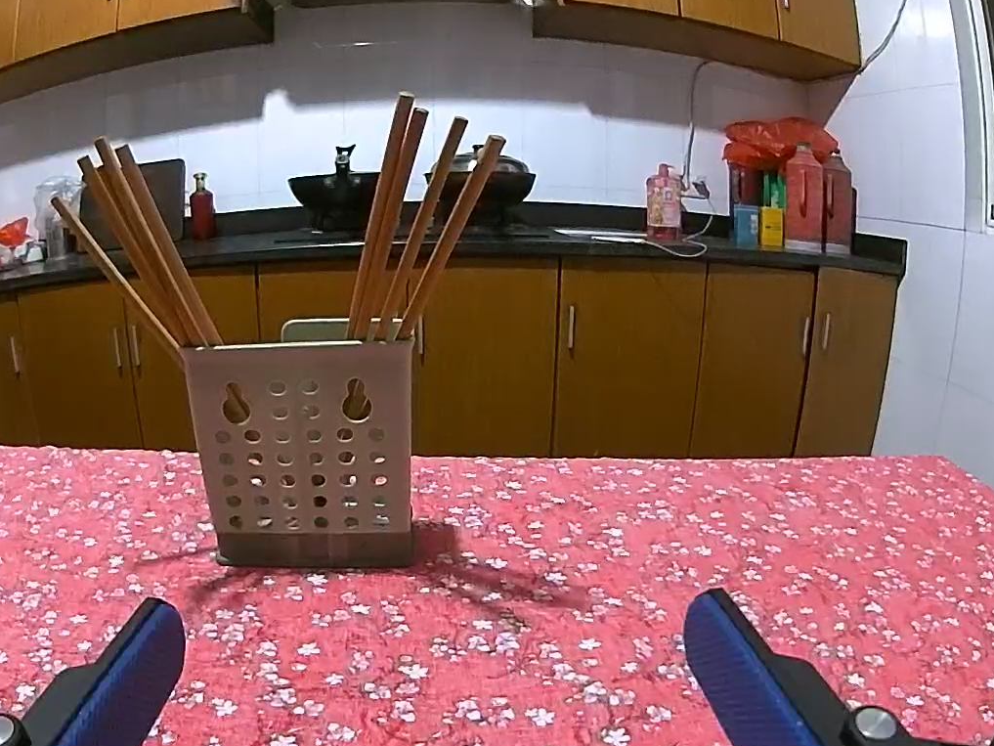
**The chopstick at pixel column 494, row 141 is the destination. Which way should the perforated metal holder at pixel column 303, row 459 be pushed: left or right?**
right

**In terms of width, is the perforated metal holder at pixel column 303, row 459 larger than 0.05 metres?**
yep

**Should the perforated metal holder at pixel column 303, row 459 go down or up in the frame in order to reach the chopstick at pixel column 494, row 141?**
up

